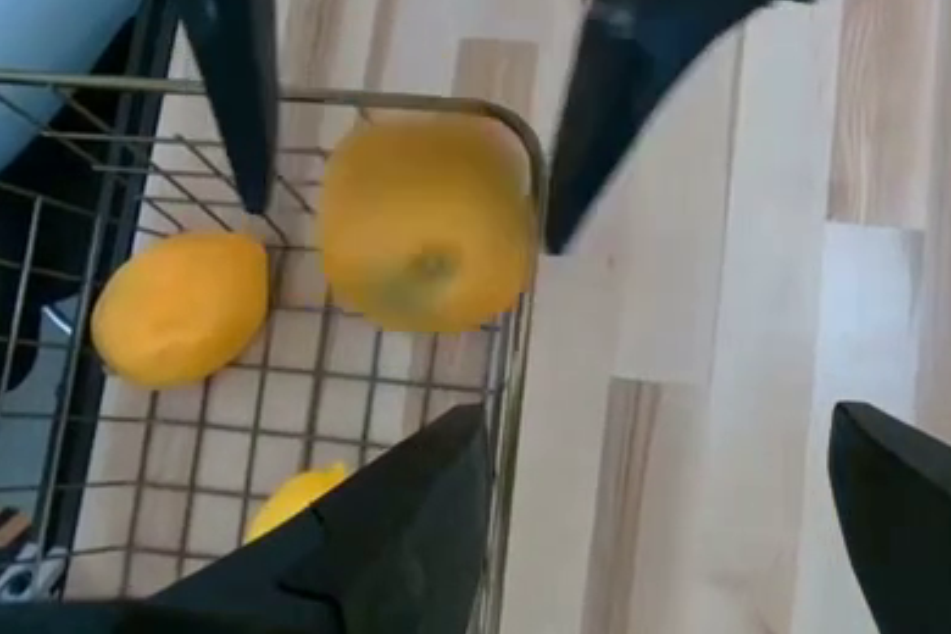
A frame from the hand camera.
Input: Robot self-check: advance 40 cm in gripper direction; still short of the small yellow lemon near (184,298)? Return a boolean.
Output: false
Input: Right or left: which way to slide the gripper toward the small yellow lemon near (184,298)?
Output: left
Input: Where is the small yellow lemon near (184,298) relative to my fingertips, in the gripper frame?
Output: left by 17.3 cm / down by 5.1 cm / forward by 20.0 cm
